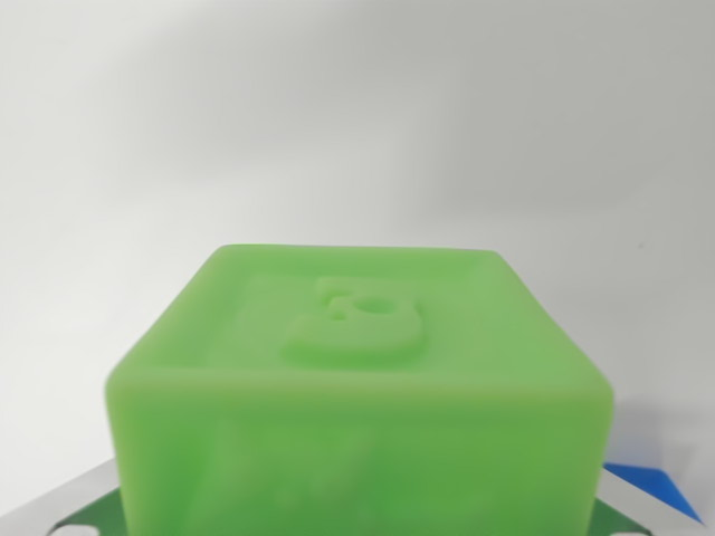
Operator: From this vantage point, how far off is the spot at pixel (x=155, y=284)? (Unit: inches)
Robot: ~7.8 inches
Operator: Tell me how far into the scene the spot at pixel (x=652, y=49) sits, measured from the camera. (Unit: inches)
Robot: ~6.9 inches
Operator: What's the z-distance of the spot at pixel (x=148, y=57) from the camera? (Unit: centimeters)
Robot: ~17.7 centimeters
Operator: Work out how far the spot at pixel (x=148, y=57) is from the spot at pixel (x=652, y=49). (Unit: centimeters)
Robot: ~15.6 centimeters
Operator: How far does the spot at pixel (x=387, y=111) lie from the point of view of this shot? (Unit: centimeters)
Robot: ~18.1 centimeters
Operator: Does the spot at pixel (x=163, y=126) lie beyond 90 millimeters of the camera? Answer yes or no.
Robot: Yes
